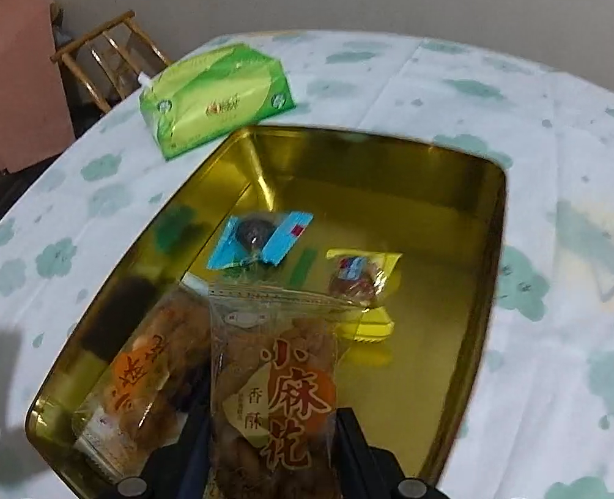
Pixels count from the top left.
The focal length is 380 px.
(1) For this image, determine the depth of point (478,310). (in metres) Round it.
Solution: 0.18 metres
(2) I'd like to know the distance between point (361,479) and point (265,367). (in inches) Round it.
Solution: 2 inches
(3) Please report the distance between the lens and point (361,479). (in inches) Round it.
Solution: 3 inches
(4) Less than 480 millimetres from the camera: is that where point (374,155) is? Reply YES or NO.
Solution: YES
